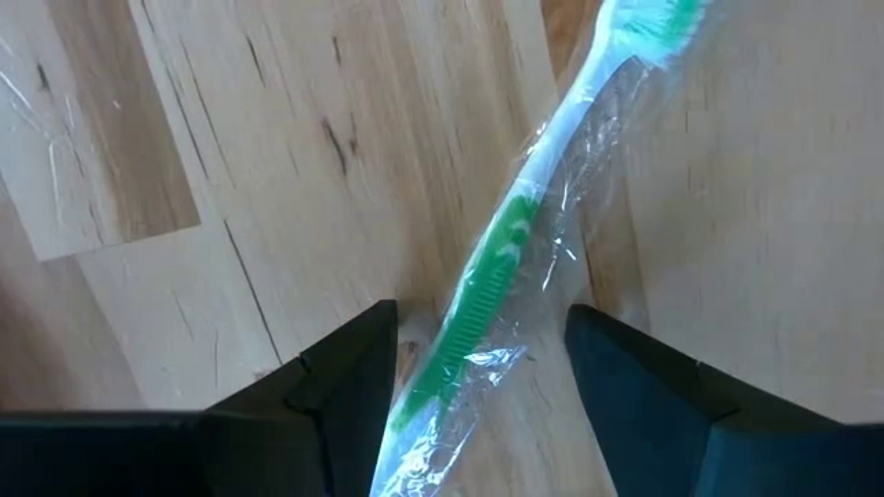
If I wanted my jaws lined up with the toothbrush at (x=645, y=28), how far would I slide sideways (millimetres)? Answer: Right by 28 millimeters
